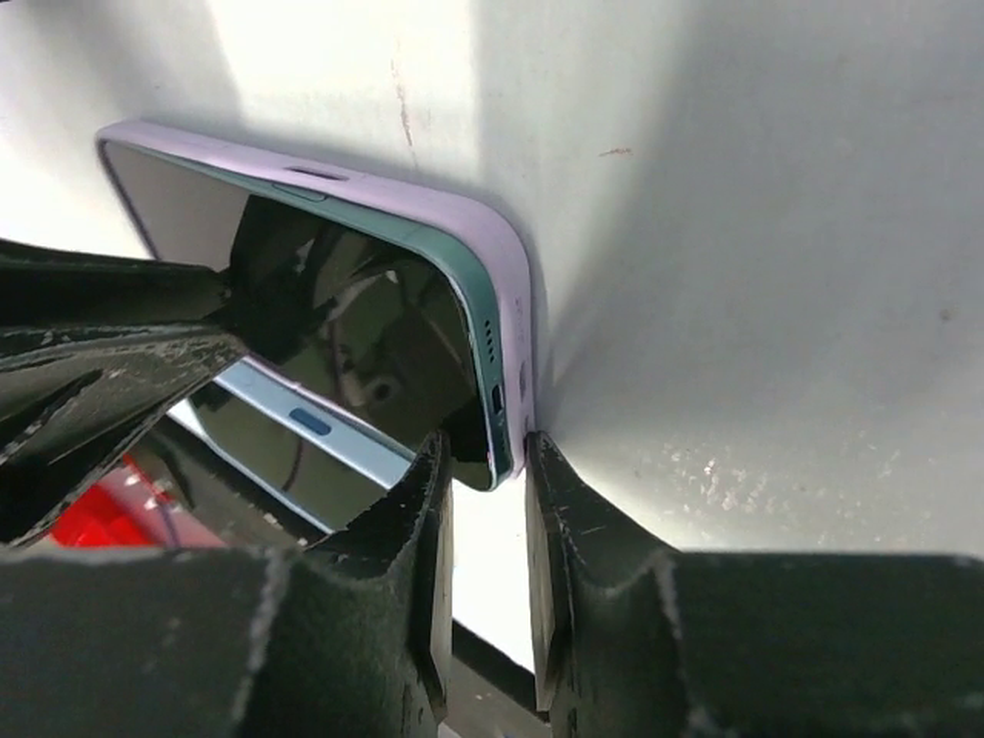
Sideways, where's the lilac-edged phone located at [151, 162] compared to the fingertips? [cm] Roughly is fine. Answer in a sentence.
The left/right displacement of the lilac-edged phone located at [151, 162] relative to the tool tip is 9 centimeters to the left.

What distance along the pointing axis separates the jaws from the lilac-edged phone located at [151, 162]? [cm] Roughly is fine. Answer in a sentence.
The forward offset of the lilac-edged phone located at [151, 162] from the gripper's fingertips along the approach axis is 6 centimeters.

